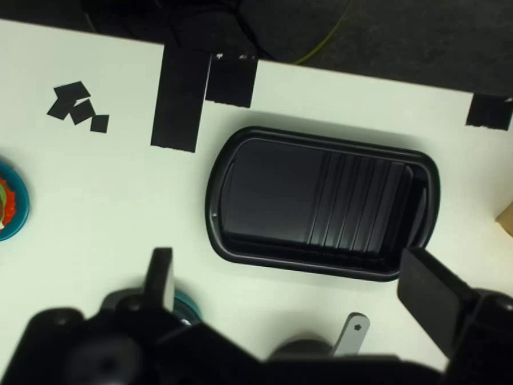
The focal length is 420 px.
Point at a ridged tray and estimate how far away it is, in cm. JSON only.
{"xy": [270, 189], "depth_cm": 48.0}
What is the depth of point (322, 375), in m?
0.090
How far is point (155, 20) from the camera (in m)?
1.178
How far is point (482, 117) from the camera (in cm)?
47.0
